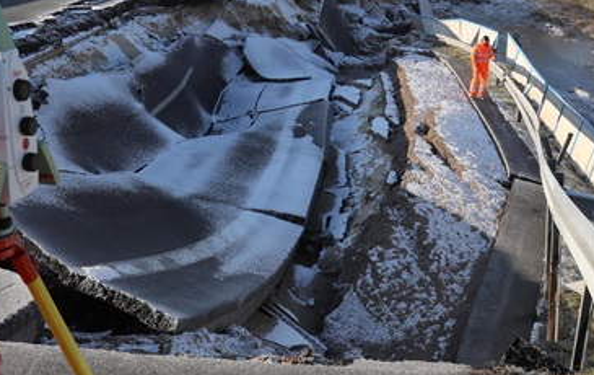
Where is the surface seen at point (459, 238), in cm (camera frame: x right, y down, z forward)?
(204, 64, 987)

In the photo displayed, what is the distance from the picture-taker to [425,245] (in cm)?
973

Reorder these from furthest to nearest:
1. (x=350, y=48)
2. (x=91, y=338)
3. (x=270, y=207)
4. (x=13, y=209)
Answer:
(x=350, y=48) > (x=270, y=207) > (x=13, y=209) > (x=91, y=338)

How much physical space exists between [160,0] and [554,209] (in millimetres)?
13599

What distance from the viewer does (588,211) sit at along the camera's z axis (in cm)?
549

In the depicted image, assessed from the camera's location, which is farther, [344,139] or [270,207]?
[344,139]

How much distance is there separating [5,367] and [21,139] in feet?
7.01

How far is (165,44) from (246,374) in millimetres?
12805

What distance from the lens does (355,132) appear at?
1496cm

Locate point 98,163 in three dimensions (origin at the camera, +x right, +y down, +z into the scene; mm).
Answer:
(-2663, -314, 10063)

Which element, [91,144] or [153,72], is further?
[153,72]

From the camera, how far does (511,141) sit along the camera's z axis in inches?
522

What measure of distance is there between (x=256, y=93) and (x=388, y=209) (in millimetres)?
6357

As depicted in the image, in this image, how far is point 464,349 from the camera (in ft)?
24.8

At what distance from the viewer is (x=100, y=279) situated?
245 inches

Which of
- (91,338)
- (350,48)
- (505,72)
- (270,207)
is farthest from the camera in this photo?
(350,48)

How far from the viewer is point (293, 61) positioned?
18.2 m

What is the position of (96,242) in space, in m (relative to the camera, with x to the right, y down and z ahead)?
(-1.91, 0.52, 7.20)

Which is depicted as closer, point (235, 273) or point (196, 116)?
point (235, 273)

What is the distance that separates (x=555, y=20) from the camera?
111 feet

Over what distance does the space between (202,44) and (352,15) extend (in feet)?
30.9

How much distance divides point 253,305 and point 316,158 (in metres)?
5.35

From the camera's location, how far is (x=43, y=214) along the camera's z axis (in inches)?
284
